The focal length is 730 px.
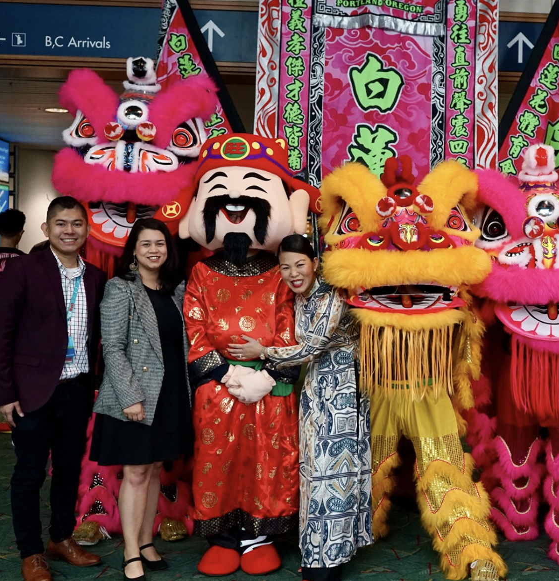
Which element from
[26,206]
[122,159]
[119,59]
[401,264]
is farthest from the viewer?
[26,206]

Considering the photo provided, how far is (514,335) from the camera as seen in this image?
2.77 meters

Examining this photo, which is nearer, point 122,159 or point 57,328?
point 57,328

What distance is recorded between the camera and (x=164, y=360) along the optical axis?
8.57 feet

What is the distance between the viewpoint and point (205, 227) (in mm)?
2764

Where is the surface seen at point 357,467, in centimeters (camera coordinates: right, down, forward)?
(28, 63, 263)

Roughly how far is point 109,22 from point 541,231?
254 cm

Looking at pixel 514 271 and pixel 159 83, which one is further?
pixel 159 83

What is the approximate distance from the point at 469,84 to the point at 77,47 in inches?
80.7

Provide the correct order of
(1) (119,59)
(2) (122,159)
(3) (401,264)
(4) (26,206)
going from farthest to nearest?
(4) (26,206)
(1) (119,59)
(2) (122,159)
(3) (401,264)

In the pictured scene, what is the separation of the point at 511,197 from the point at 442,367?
0.70 meters

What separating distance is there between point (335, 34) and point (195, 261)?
1337 millimetres

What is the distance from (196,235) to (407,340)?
0.90m

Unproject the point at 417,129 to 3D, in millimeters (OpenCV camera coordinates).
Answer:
(667, -779, 3509)

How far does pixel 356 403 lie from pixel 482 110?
1.72m

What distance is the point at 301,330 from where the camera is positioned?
263 centimetres

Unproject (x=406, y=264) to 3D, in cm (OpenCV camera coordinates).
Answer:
(43, -9, 245)

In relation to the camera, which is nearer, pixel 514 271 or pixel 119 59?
pixel 514 271

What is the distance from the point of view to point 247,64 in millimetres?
3858

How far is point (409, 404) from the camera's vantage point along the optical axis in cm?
273

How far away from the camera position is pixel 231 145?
9.35 feet

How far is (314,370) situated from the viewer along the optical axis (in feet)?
8.76

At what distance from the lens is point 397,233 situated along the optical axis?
8.24 ft
